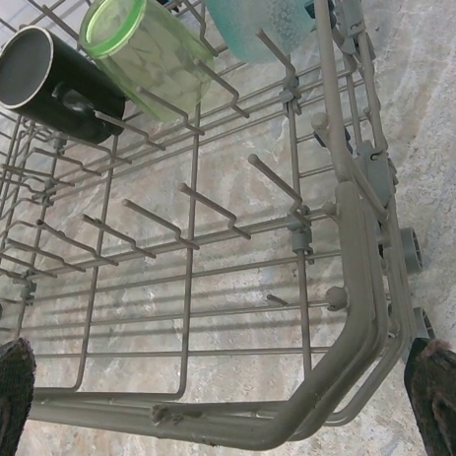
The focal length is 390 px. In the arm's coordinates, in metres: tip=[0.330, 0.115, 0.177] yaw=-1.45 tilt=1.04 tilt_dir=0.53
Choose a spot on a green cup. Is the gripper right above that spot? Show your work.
Green cup: pixel (151, 47)
Spot straight below the gripper: (383, 387)
Offset right in the image: about -0.105 m
Offset up in the image: about 0.245 m
Image right, in the arm's axes = (cos(yaw), sin(yaw)) = (cos(-1.45), sin(-1.45)) = (0.121, -0.993)
Image up, in the arm's axes = (-sin(yaw), cos(yaw)) = (0.993, 0.121)
Move = offset right * image right + offset up * image up = -0.105 * (0.121, -0.993) + 0.245 * (0.993, 0.121) = (0.231, 0.134) m
Goal = tip + move = (0.330, 0.115) + (0.231, 0.134) = (0.561, 0.249) m
Distance to move = sqrt(0.231^2 + 0.134^2) = 0.267 m
Lined up (within 0.02 m)? 0.267 >= 0.02, so no
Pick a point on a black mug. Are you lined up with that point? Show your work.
Black mug: pixel (49, 82)
Spot straight below the gripper: (383, 387)
Offset right in the image: about -0.203 m
Offset up in the image: about 0.245 m
Image right, in the arm's axes = (cos(yaw), sin(yaw)) = (cos(-1.45), sin(-1.45)) = (0.121, -0.993)
Image up, in the arm's axes = (-sin(yaw), cos(yaw)) = (0.993, 0.121)
Move = offset right * image right + offset up * image up = -0.203 * (0.121, -0.993) + 0.245 * (0.993, 0.121) = (0.219, 0.231) m
Goal = tip + move = (0.330, 0.115) + (0.219, 0.231) = (0.549, 0.346) m
Distance to move = sqrt(0.219^2 + 0.231^2) = 0.318 m
Lined up (within 0.02 m)? 0.318 >= 0.02, so no
